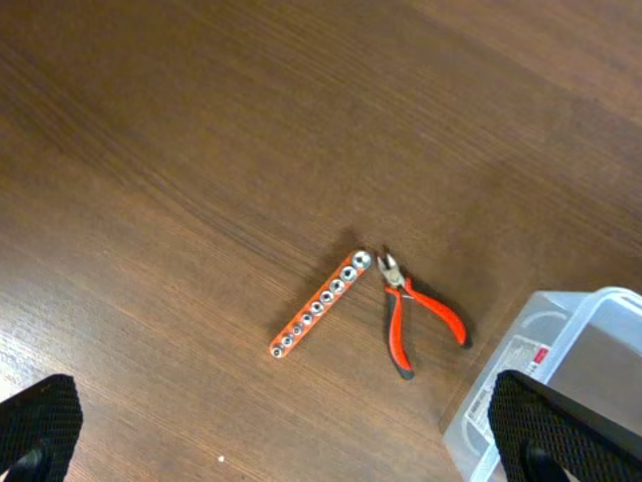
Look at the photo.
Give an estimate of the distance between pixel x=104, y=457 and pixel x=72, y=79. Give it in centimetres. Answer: The distance is about 35.3cm.
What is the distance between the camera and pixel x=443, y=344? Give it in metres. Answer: Somewhere near 0.396m.
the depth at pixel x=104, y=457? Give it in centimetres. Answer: The camera is 38.2cm from pixel x=104, y=457.
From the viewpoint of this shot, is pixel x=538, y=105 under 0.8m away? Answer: yes
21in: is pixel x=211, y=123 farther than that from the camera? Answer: no
